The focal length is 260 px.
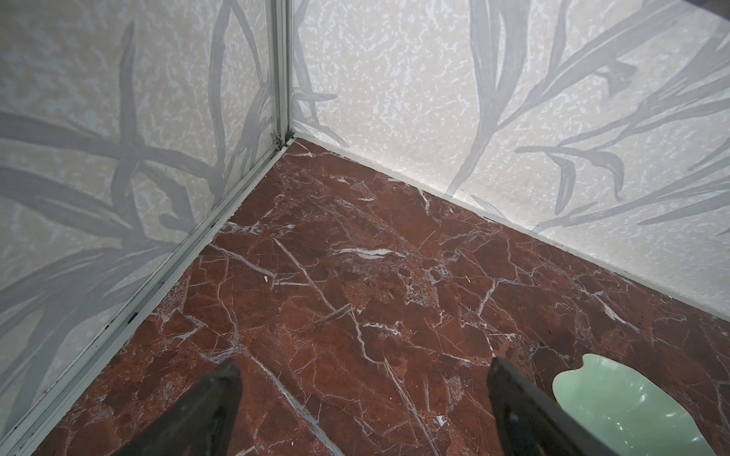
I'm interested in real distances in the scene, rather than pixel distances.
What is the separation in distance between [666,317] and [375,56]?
0.712 meters

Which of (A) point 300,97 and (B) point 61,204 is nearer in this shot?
(B) point 61,204

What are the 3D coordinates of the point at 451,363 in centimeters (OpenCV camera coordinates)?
(12.1, 17.5, 35.2)

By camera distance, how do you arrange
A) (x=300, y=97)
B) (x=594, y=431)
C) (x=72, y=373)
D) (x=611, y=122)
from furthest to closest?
(x=300, y=97), (x=611, y=122), (x=594, y=431), (x=72, y=373)

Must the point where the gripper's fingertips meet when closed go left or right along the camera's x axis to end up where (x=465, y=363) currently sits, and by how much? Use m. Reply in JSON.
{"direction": "right", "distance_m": 0.142}

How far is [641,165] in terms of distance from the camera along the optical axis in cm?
42.0

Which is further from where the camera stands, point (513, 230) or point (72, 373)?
point (513, 230)

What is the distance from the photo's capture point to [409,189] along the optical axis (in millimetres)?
526

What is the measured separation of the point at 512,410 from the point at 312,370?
0.278m

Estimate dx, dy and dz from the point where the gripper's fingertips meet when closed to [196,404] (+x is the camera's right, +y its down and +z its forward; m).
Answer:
(-0.046, -0.004, -0.023)

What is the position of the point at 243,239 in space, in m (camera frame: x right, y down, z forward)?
(-0.180, 0.017, 0.384)

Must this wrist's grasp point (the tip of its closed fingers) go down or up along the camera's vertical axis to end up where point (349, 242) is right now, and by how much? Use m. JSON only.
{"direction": "up", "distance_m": 0.027}

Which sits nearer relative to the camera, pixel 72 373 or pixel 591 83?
pixel 72 373

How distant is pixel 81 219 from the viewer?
0.855 ft

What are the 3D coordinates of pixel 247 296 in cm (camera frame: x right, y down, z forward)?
(-15.5, 8.7, 34.0)

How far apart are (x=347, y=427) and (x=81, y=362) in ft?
1.060

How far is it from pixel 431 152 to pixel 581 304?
0.378 metres

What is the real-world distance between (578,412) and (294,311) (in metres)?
0.399

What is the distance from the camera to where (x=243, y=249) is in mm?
375

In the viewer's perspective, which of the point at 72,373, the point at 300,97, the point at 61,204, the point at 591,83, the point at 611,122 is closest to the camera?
the point at 61,204

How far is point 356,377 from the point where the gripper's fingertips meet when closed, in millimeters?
255

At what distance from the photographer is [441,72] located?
0.415m

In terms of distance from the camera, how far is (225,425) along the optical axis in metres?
0.085

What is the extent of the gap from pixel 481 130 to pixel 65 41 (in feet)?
1.693

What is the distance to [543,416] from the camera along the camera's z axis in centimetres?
6.6

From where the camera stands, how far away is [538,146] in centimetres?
44.9

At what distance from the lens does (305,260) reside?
388mm
